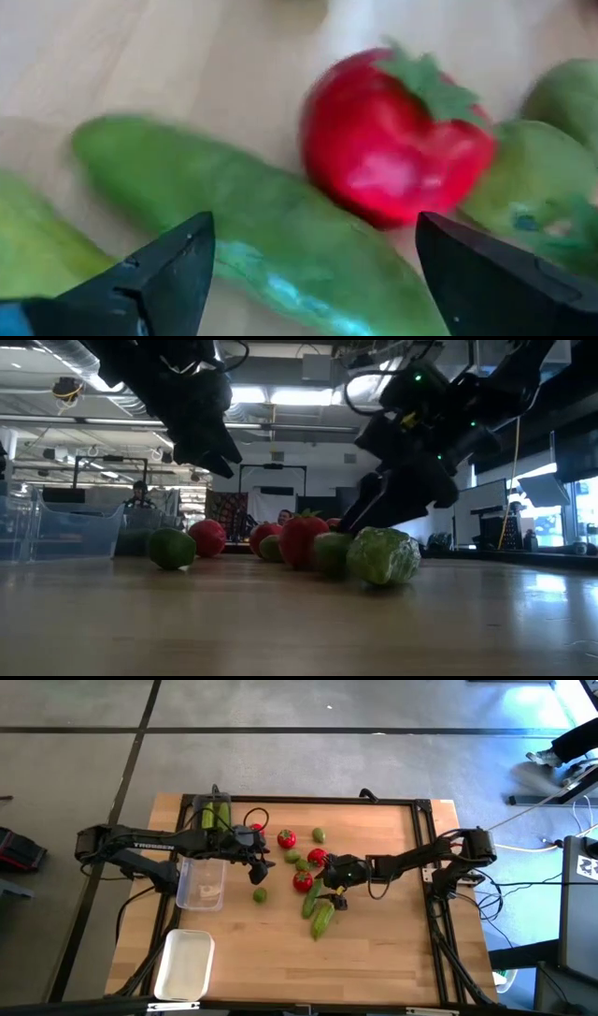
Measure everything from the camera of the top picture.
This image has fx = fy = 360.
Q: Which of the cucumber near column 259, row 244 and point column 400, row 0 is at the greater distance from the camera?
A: point column 400, row 0
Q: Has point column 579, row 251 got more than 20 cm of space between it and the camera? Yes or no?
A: no
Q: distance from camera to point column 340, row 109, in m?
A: 0.126 m
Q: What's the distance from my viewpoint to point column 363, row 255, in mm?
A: 115 mm
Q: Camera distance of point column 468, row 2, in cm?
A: 25.1 cm
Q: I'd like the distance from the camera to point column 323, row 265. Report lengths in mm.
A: 112 mm
